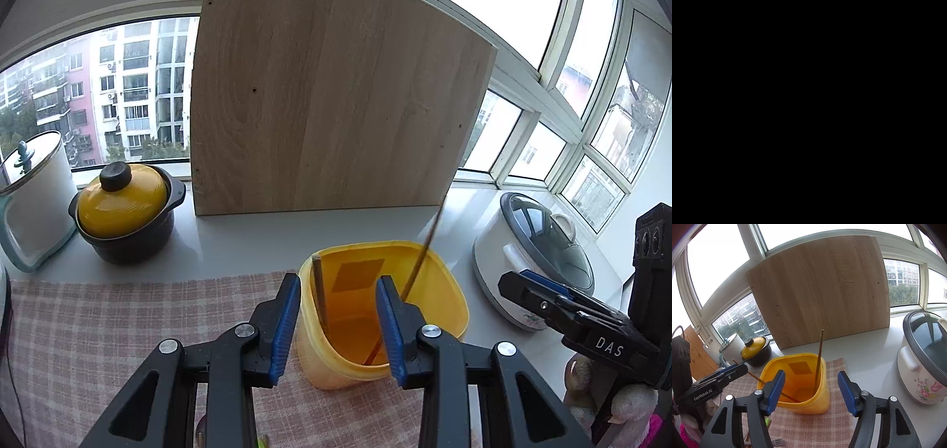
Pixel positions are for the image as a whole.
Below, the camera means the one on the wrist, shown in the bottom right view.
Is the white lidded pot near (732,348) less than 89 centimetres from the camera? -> yes
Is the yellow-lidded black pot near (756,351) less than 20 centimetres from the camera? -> no
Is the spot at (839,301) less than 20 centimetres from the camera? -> no
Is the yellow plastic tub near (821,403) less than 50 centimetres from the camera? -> yes
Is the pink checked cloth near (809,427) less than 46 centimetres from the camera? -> yes
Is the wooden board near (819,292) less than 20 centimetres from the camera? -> no
